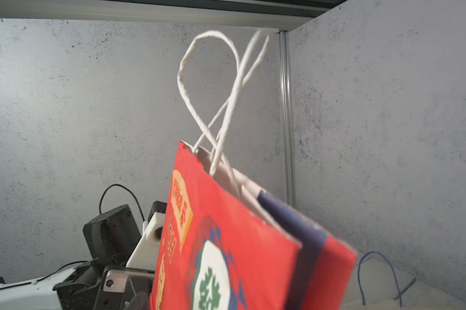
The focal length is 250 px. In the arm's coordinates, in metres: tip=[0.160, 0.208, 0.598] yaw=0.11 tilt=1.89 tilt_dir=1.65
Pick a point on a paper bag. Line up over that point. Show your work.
Paper bag: pixel (238, 264)
Going straight down, the gripper lands at: (224, 297)
Error right in the image ≈ 0.006 m
Error up in the image ≈ -0.025 m, after correcting for the viewing angle (in raw pixels, the point is above the landing spot)
Image right, in the arm's axes = (cos(yaw), sin(yaw)) = (cos(0.11), sin(0.11)) = (0.994, 0.110)
Image up, in the arm's axes = (-sin(yaw), cos(yaw)) = (-0.110, 0.994)
Move = error right · image right + error up · image up = 0.006 · (0.994, 0.110) + (-0.025) · (-0.110, 0.994) = (0.009, -0.024) m
Target = tip + move = (0.160, 0.208) + (0.009, -0.024) = (0.169, 0.184) m
Distance to move = √(0.009² + (-0.024)²) = 0.026 m
Lined up already (within 0.02 m)? 0.026 ≥ 0.02, so no
